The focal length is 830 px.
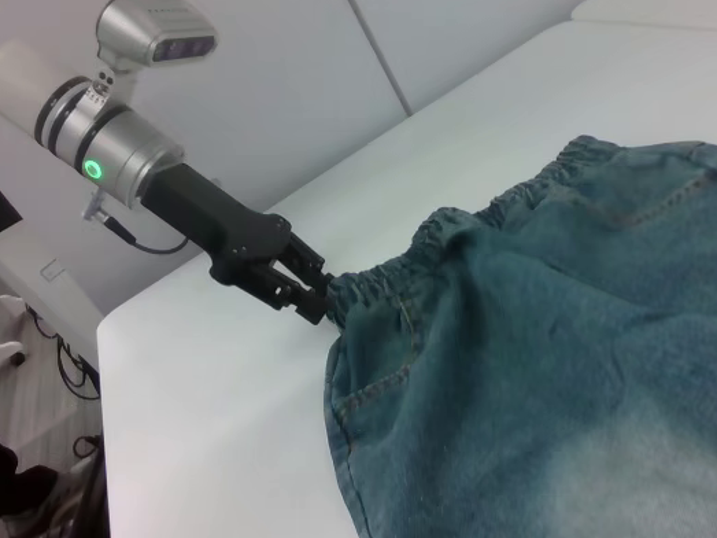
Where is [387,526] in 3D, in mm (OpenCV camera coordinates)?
(14, 125, 407)

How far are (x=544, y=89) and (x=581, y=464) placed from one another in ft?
1.626

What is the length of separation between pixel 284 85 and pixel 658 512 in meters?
0.644

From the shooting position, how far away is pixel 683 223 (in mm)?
498

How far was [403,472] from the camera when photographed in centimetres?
43.6

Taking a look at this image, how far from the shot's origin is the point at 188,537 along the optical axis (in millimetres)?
509

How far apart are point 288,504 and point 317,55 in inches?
21.19

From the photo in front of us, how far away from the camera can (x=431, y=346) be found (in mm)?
516

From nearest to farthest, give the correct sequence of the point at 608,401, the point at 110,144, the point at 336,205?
the point at 608,401 → the point at 110,144 → the point at 336,205

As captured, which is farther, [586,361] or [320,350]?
[320,350]

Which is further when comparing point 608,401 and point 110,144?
point 110,144

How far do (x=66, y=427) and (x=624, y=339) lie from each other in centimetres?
253.6

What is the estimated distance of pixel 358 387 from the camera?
530mm

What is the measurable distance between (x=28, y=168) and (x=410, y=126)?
0.399m

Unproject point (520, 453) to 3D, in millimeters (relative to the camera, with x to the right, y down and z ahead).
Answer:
(81, 92, 417)

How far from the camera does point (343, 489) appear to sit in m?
0.448

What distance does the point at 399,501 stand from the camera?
0.419 metres

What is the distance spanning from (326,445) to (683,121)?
0.355 metres

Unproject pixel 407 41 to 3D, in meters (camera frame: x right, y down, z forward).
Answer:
(0.054, -0.250, 0.910)

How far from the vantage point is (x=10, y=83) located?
1.814 ft

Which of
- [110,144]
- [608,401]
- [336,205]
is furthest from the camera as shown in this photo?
[336,205]

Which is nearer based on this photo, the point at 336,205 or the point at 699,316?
the point at 699,316

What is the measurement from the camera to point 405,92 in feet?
3.065
